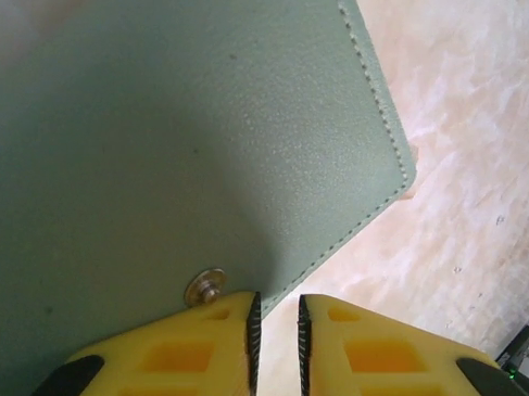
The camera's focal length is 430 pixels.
### Where would you grab the card holder seen at <175, 142>, its right or left side, to pull it out toward the nearest side edge of the image?
left

### If you stood opposite the camera facing the lens, which side is the card holder seen at <175, 142> on, left or right?
right

